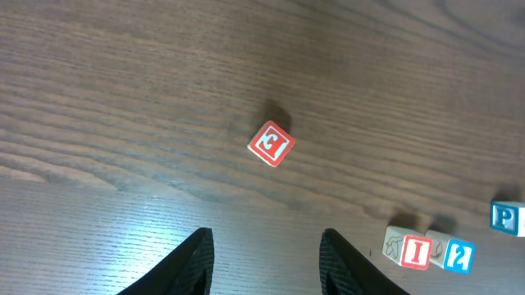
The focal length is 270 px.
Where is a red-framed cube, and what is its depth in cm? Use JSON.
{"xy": [272, 142], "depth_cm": 23.0}
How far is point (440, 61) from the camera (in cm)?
28.6
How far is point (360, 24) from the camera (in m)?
0.273
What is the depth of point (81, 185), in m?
0.237
